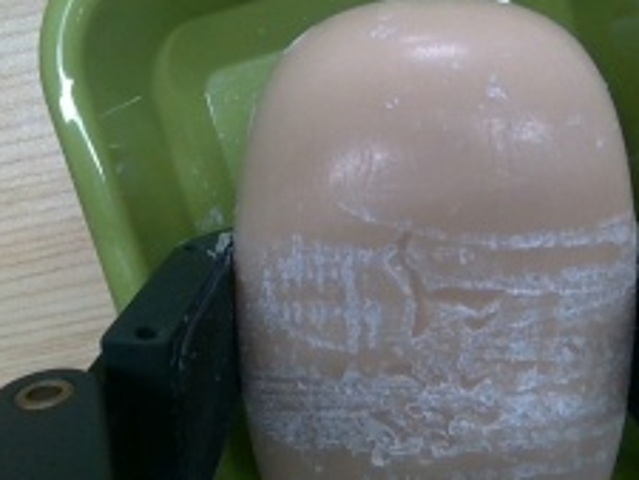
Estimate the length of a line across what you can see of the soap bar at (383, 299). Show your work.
Physical size ≈ 4.9 cm
Endpoints: (239, 299), (631, 299)
Size in the image = 631 - 239 = 392 px
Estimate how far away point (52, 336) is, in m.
0.133
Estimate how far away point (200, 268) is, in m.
0.082
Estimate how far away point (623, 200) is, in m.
0.076
